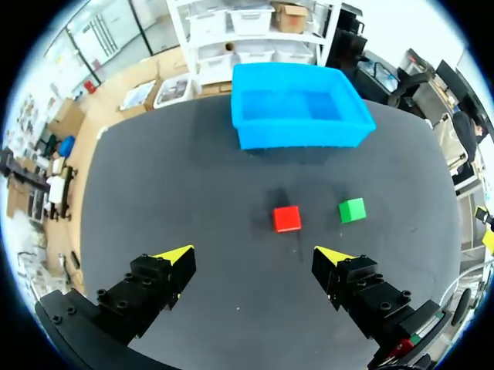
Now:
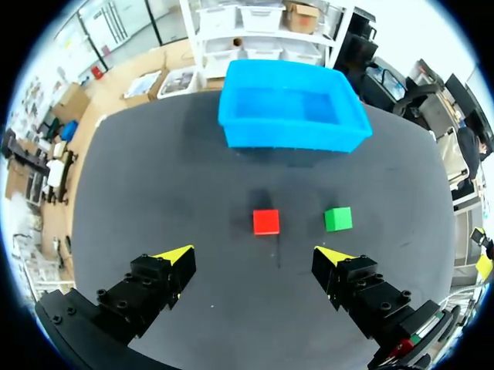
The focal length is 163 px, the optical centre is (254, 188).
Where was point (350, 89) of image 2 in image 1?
[350, 86]
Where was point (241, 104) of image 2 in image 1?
[248, 107]
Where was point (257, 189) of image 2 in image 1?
[273, 188]
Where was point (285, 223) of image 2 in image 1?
[303, 219]
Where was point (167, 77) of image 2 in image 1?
[161, 86]
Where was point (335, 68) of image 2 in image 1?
[328, 65]
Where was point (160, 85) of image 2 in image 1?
[155, 94]
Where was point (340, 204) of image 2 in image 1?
[352, 196]
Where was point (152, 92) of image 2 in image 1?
[148, 102]
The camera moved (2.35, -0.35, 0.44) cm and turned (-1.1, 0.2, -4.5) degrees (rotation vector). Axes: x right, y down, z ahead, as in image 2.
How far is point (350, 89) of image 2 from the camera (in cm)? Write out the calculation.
Match in image 1: (350, 86)
Lens distortion: too large to triangulate
Depth by eye ≈ 21.9 cm
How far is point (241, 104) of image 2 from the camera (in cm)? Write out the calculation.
Match in image 1: (248, 107)
Lens distortion: too large to triangulate
Depth by eye ≈ 27.9 cm
